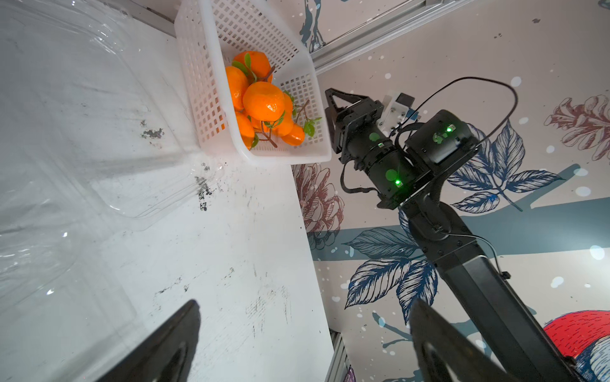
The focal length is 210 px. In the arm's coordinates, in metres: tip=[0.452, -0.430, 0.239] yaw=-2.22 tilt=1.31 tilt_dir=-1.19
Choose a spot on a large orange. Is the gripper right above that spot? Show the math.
Large orange: pixel (259, 62)
Spot straight below the gripper: (79, 311)
Gap right in the picture ≈ 0.074 m
Gap up in the picture ≈ 0.365 m
Picture right, in the arm's axes = (cos(yaw), sin(yaw)) = (cos(-2.22), sin(-2.22)) = (-0.605, -0.797)
Picture up, in the arm's axes = (-sin(yaw), cos(yaw)) = (0.797, -0.605)
Move = gap right × picture right + gap up × picture up = 0.074 × (-0.605, -0.797) + 0.365 × (0.797, -0.605) = (0.246, -0.280) m
Target = tip + move = (0.452, -0.430) + (0.246, -0.280) = (0.698, -0.710) m
Length of the move = √(0.246² + (-0.280)²) = 0.373 m
Lined up (within 0.02 m)? 0.373 ≥ 0.02, so no
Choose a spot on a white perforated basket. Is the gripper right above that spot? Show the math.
White perforated basket: pixel (255, 25)
Spot straight below the gripper: (79, 311)
Gap right in the picture ≈ 0.046 m
Gap up in the picture ≈ 0.427 m
Picture right, in the arm's axes = (cos(yaw), sin(yaw)) = (cos(-2.22), sin(-2.22)) = (-0.605, -0.797)
Picture up, in the arm's axes = (-sin(yaw), cos(yaw)) = (0.797, -0.605)
Move = gap right × picture right + gap up × picture up = 0.046 × (-0.605, -0.797) + 0.427 × (0.797, -0.605) = (0.312, -0.295) m
Target = tip + move = (0.452, -0.430) + (0.312, -0.295) = (0.764, -0.725) m
Length of the move = √(0.312² + (-0.295)²) = 0.429 m
Lined up (within 0.02 m)? 0.429 ≥ 0.02, so no
